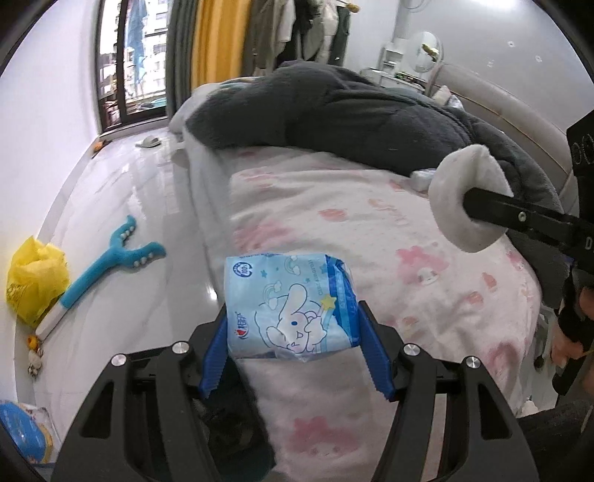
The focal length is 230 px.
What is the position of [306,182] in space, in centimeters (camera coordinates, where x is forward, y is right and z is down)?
(27.8, 1.3, -8.0)

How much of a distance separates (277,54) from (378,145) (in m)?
1.595

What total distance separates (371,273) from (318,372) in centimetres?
9.5

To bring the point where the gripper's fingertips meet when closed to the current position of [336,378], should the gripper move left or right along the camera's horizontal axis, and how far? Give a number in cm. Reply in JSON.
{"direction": "right", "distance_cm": 2.9}

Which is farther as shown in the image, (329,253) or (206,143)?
(206,143)

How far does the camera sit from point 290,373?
0.169 meters

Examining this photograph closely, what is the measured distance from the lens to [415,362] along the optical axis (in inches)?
2.59

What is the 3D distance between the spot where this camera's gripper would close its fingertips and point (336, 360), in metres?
0.059

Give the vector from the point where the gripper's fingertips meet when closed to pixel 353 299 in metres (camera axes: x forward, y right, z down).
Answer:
(-0.013, 0.031, -0.006)

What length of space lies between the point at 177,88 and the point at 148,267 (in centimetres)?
144.6

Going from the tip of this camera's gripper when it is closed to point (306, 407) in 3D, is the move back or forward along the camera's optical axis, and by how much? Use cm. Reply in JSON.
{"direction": "forward", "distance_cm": 2.1}

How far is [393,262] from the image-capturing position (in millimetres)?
202

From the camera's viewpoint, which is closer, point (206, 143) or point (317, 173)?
point (317, 173)

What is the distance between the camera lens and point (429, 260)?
0.212 metres

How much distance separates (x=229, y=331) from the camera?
9.7 centimetres

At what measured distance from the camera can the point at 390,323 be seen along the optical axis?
0.527 ft

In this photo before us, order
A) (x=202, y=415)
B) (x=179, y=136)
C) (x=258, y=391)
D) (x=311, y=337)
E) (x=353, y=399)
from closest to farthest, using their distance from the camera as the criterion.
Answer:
1. (x=311, y=337)
2. (x=353, y=399)
3. (x=258, y=391)
4. (x=202, y=415)
5. (x=179, y=136)

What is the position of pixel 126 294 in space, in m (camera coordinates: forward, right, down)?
(0.568, -0.538, 0.154)

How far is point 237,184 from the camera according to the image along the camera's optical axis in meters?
0.263

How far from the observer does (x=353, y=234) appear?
0.226 metres

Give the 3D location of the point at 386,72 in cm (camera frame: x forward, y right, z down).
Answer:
(184.1, 100.4, -193.3)

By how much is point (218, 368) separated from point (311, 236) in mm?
158

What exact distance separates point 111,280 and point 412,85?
8.252 ft

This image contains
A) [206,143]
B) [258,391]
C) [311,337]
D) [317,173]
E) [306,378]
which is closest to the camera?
[311,337]

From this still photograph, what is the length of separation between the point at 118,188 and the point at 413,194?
4.240 feet

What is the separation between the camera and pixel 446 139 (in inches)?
13.45

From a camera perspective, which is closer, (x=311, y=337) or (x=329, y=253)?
(x=311, y=337)
